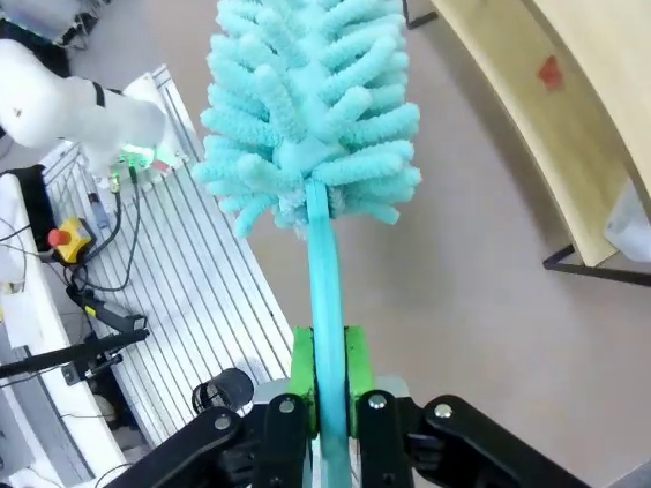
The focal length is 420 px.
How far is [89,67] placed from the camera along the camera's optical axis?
1.823 metres

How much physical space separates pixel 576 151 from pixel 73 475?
1151mm

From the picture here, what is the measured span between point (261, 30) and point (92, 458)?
38.25 inches

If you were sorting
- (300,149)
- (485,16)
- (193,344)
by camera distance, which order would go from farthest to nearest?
(193,344) > (485,16) > (300,149)

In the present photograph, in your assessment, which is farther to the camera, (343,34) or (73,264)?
(73,264)

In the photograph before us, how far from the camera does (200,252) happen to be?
80.1cm

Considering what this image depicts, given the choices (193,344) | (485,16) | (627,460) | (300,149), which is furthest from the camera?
(193,344)

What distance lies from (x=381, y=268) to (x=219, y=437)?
1.590 ft

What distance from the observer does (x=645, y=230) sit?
29.4 cm

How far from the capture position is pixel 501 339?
53.6 centimetres

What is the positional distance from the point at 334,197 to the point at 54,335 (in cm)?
88.8

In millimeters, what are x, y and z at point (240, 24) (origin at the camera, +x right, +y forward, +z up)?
(-32, 144, 85)

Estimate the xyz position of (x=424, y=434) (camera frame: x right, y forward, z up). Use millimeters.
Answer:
(29, 111, -56)

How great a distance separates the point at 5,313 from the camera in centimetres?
75.0

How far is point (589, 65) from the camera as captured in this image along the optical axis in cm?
20.4

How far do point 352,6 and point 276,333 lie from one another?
68.3 cm

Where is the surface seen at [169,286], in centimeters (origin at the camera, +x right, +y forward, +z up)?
(-32.5, 81.9, -8.9)

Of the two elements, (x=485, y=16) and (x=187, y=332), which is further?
(x=187, y=332)

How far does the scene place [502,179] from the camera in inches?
21.12

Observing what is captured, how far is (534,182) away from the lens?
525 millimetres

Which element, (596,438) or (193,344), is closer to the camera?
(596,438)

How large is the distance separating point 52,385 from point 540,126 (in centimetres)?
103.7

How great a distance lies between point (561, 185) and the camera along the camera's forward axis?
1.217 feet
